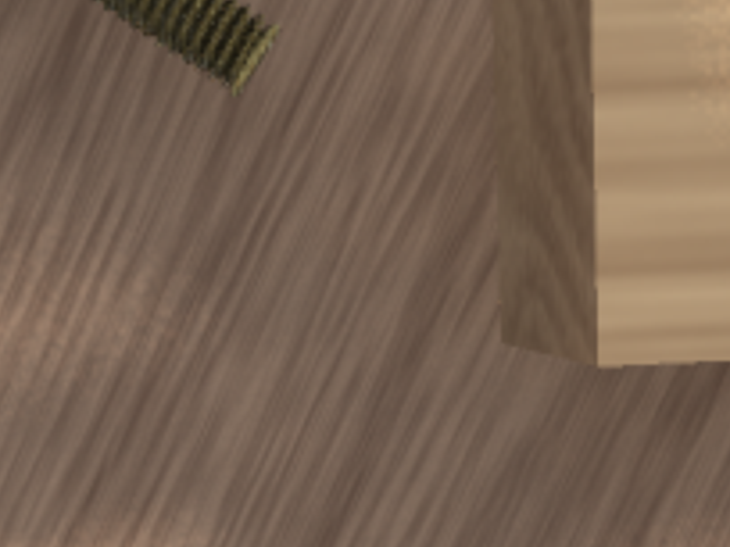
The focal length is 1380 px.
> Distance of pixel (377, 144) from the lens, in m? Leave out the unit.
0.211
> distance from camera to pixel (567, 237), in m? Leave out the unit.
0.173
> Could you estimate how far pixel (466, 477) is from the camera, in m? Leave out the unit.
0.213
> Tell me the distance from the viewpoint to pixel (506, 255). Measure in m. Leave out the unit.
0.208
